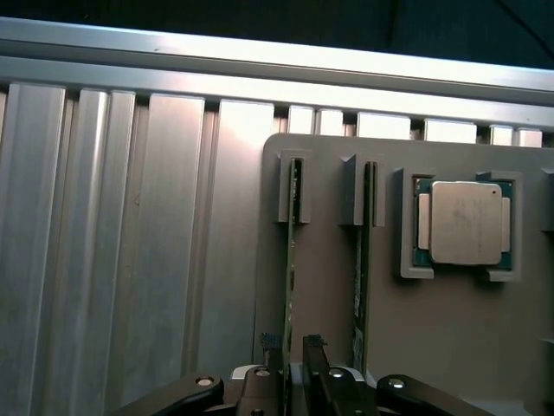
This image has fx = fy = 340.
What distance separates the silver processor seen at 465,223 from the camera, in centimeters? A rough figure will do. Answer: approx. 17 centimeters
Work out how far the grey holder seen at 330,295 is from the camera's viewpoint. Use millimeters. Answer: approx. 183 millimeters
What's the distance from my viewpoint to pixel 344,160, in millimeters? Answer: approx. 189 millimeters
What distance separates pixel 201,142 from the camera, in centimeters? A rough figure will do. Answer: approx. 20 centimeters
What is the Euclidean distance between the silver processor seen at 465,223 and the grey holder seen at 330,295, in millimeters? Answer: approx. 79 millimeters
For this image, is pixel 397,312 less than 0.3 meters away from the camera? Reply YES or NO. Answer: YES
